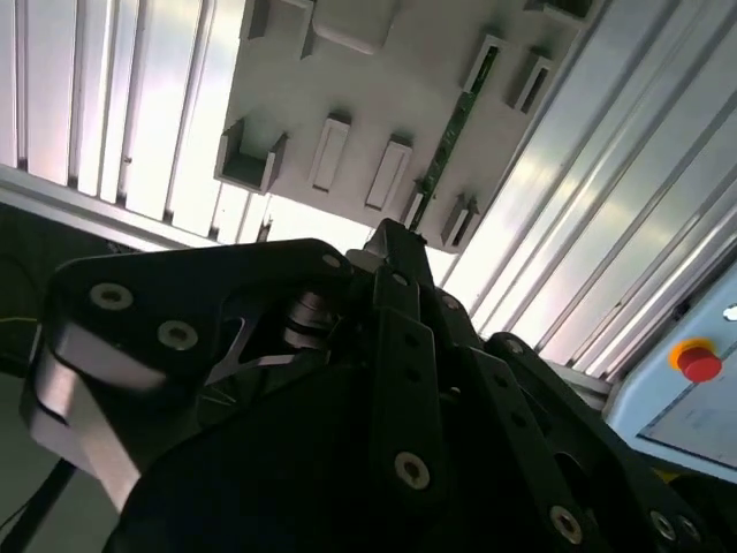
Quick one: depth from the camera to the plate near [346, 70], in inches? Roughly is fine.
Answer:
That's 12 inches.
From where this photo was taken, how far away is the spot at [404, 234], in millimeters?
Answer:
Around 164 millimeters.
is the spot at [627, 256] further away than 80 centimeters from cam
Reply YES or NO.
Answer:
NO
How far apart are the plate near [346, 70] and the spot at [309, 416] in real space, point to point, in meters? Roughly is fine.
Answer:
Roughly 0.28 meters.
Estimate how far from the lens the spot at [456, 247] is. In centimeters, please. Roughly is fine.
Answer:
35 centimeters from the camera.
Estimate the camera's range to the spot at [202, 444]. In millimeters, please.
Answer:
Close to 63 millimeters.
